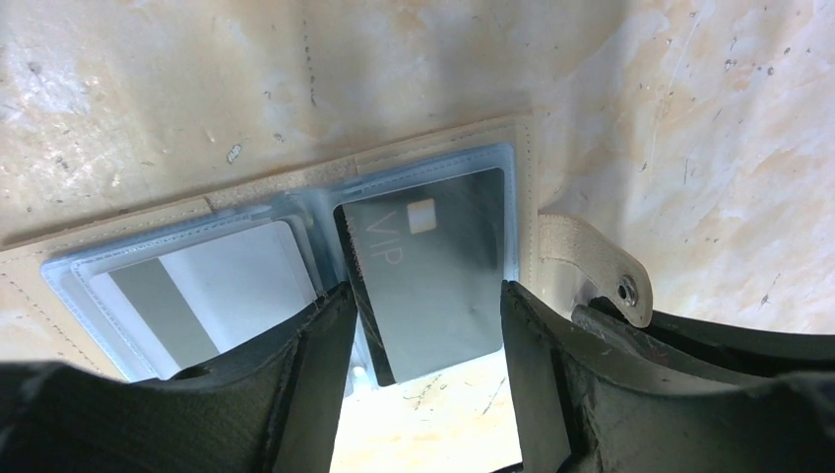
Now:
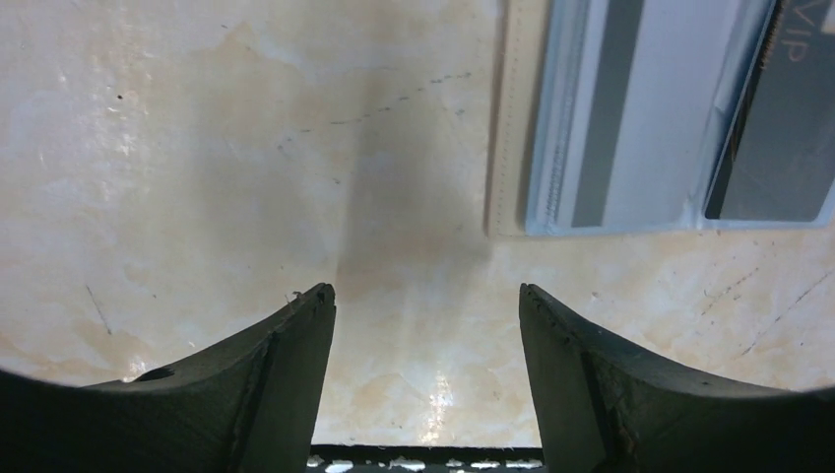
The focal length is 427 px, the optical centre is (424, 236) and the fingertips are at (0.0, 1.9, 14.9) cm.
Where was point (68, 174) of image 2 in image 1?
out of view
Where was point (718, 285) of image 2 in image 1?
[415, 388]
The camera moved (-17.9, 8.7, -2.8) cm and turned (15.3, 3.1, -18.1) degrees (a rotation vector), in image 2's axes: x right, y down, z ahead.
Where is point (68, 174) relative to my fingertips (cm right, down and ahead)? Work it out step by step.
Match in image 1: out of view, so can't triangulate
Depth by eye: about 13.2 cm
Right of the camera: about -11.2 cm
Down from the camera: about -1.9 cm
Offset = (right, down, depth) - fingertips = (-11.2, -1.9, 13.2) - (0.0, 1.9, 14.9) = (-11.2, -3.8, -1.7) cm
Between the fingers? no
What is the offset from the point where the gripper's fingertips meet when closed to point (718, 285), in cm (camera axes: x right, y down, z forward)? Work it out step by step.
Match in image 1: (415, 388)
Lens distortion: small
Corrected for the turn = (415, 388) rotated by (-15.3, -3.1, 18.1) degrees = (315, 517)
Shift in x = 315 - 718 = -403 px
Pixels from centre = 315 - 424 = -109 px
Depth = (focal length * move right - pixels from centre * move ahead) / shift = (427 * (-17.9) - (-109) * (-2.8)) / (-403) = (-7643.3 - 305.2) / (-403) = -7948.5 / (-403) = 19.7 cm
Right of the camera = (x - centre x) * depth / focal length = (718 - 424) * 19.7 / 427 = 13.6 cm
Down from the camera = (y - centre y) * depth / focal length = (285 - 236) * 19.7 / 427 = 2.3 cm
Offset = (right, down, depth) - fingertips = (13.6, 2.3, 19.7) - (0.0, 1.9, 14.9) = (13.6, 0.4, 4.8) cm
Between the fingers? no
